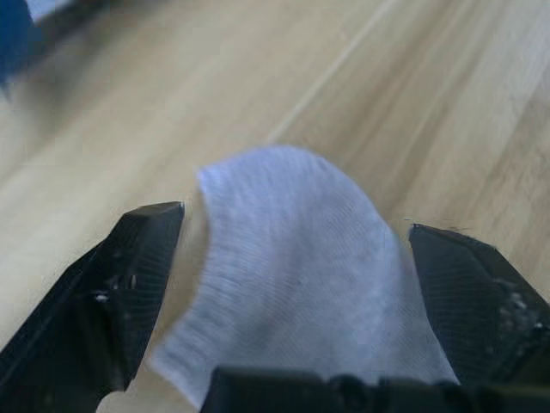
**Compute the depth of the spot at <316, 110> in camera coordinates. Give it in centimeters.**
around 15.2 cm

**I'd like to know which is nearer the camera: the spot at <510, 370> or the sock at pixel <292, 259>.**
the spot at <510, 370>

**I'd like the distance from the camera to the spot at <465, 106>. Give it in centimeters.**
around 15.9 cm

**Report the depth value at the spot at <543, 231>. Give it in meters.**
around 0.134 m

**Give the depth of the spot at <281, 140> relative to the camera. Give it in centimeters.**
around 14.0 cm

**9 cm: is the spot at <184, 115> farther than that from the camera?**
yes

